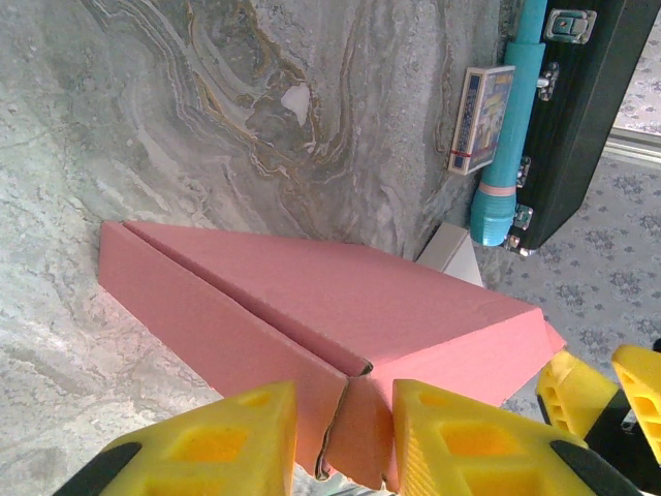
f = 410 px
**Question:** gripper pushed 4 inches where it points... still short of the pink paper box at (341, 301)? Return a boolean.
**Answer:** false

